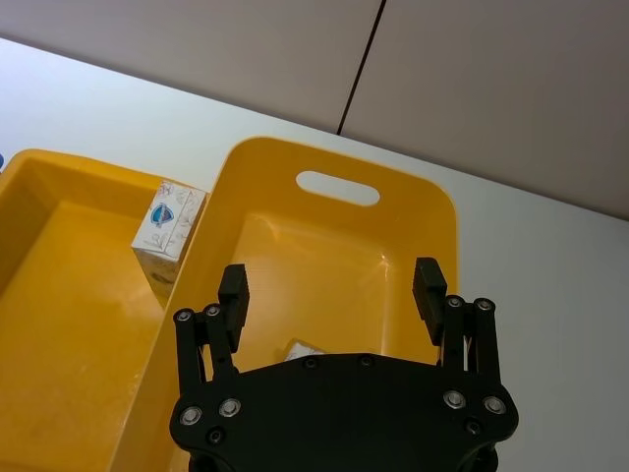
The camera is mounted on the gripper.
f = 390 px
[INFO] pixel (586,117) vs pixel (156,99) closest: pixel (586,117)
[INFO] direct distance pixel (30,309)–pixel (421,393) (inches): 14.0
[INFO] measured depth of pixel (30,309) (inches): 13.0
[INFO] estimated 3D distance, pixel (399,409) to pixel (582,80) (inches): 15.6
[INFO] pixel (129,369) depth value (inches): 12.9
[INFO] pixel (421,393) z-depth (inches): 4.3
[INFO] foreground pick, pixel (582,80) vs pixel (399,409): pixel (399,409)
